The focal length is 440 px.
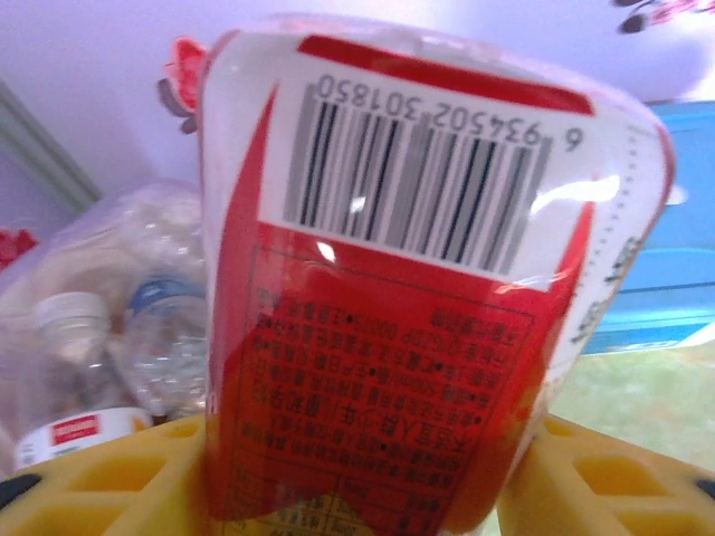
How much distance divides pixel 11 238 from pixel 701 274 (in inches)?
26.44

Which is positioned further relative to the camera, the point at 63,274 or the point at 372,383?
the point at 63,274

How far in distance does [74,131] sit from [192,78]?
16.1 cm

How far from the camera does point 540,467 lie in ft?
0.229

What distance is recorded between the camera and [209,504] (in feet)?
0.253

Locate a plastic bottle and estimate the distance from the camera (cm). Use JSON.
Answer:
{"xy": [425, 314], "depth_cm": 5.8}

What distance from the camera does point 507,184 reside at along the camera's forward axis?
5.2 cm

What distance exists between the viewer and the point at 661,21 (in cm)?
42.6

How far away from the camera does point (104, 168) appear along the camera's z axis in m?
0.542

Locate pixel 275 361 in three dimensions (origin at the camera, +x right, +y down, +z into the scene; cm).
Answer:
(-1.2, 1.3, 6.3)

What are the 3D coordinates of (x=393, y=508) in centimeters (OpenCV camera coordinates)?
(0.6, 3.8, 6.9)

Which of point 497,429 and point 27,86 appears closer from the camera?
point 497,429

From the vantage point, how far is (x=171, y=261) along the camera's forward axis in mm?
296

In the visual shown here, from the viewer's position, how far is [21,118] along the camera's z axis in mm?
459

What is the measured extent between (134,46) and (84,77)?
6.9 cm

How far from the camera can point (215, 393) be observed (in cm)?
6.9

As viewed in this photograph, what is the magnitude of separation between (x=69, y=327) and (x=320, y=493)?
296 millimetres

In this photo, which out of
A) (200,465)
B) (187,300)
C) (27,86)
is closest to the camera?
(200,465)
